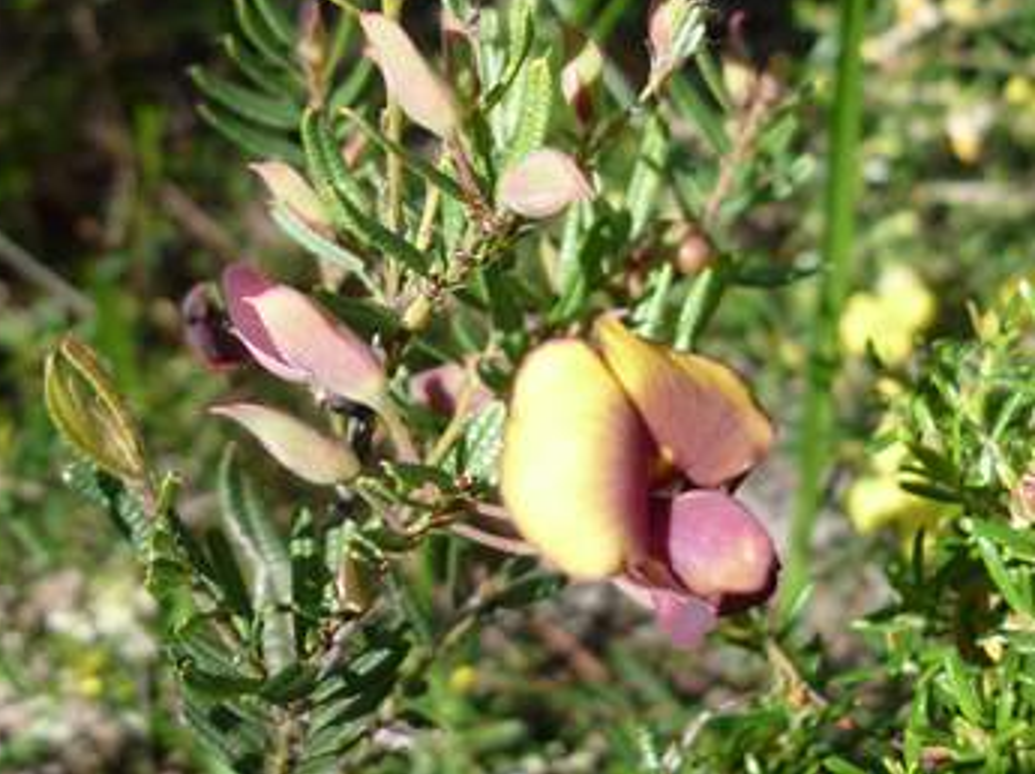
- Do you know how wide the yellow and purple flower at (640, 475) is? In cm, please.
- Probably around 1.9 cm.
- Estimate depth: the yellow and purple flower at (640, 475). In cm, please.
- Close to 15.5 cm.
